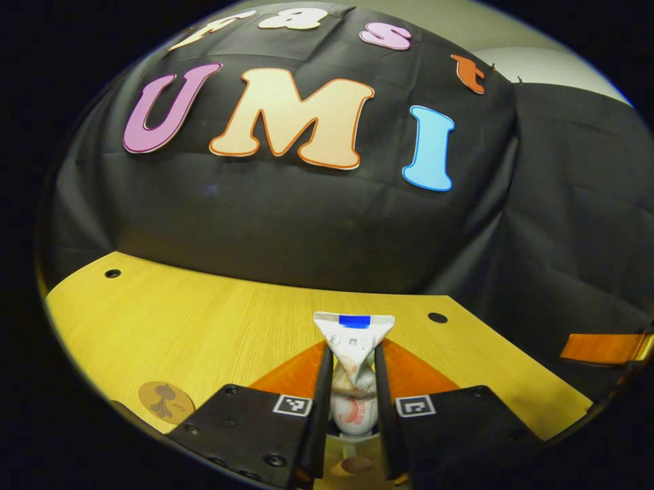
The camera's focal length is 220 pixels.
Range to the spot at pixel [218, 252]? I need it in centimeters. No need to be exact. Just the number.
47
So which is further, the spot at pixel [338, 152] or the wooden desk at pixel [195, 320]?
spot at pixel [338, 152]
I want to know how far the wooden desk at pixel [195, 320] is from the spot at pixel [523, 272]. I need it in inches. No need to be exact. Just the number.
32
